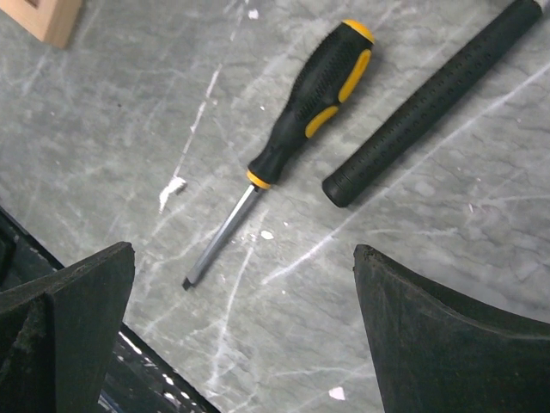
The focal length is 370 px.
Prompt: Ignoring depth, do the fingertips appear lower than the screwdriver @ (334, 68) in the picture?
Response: yes

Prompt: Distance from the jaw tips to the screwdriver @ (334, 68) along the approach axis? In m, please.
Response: 0.094

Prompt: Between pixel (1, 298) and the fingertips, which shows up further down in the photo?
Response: pixel (1, 298)

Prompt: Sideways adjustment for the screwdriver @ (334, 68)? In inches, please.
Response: right: 1.8

